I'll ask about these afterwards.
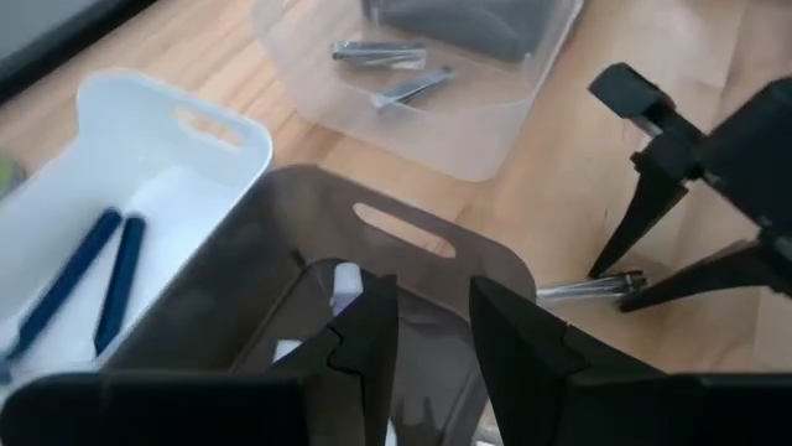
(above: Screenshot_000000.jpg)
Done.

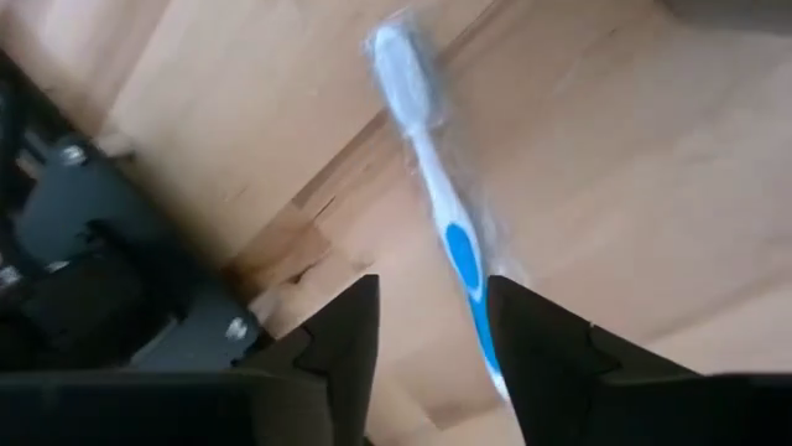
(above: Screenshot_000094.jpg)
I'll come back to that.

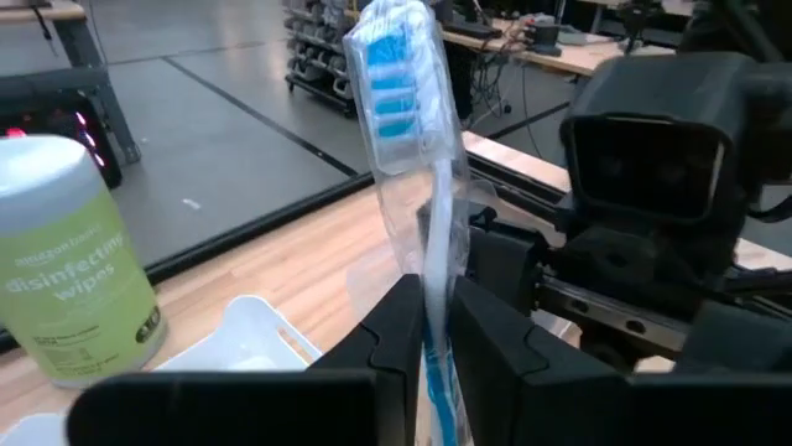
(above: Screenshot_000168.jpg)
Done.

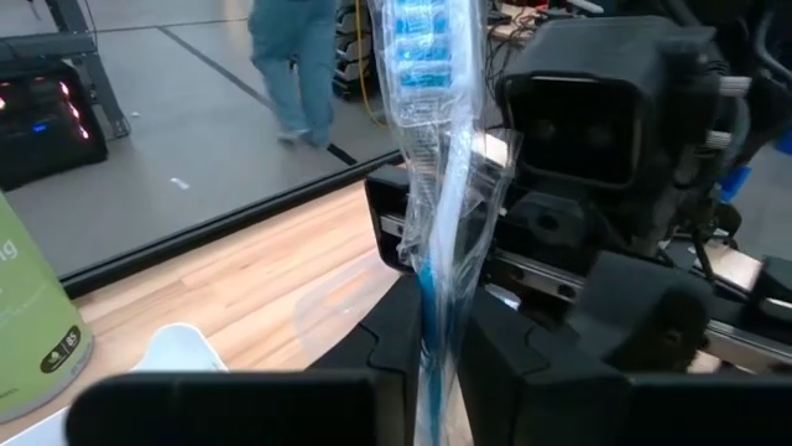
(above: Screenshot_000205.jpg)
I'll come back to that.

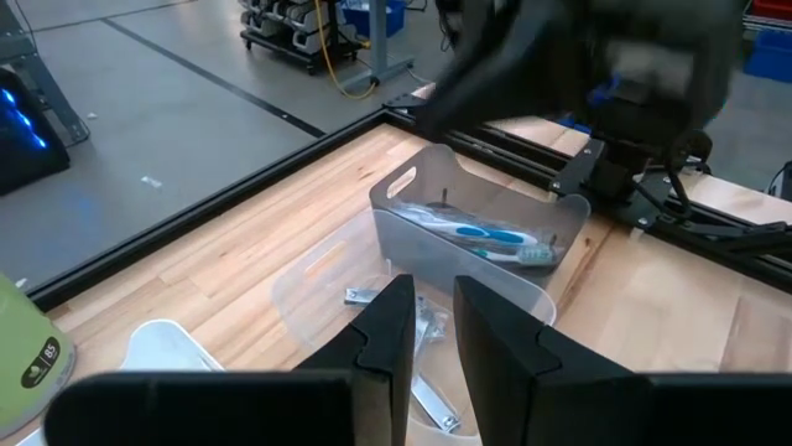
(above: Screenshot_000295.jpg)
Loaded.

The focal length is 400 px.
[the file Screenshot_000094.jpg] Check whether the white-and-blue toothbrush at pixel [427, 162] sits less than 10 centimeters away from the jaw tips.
Yes
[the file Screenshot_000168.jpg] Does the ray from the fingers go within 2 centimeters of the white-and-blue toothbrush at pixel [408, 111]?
No
